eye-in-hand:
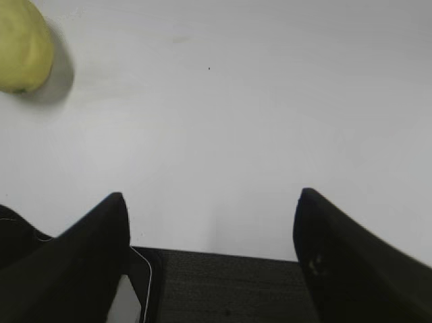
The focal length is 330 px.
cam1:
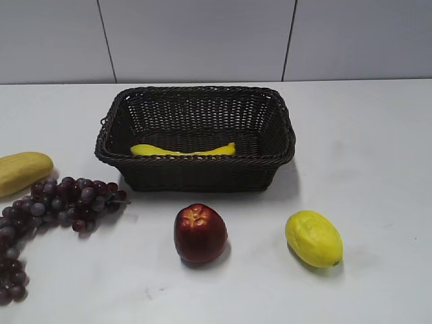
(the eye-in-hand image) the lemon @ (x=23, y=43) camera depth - 25.2 centimetres.
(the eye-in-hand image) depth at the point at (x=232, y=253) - 28.6 centimetres.
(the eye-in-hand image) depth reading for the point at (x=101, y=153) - 29.4 centimetres.
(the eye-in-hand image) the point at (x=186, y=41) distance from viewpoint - 30.8 centimetres.
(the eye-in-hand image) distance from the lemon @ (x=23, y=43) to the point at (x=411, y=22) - 34.0 centimetres.
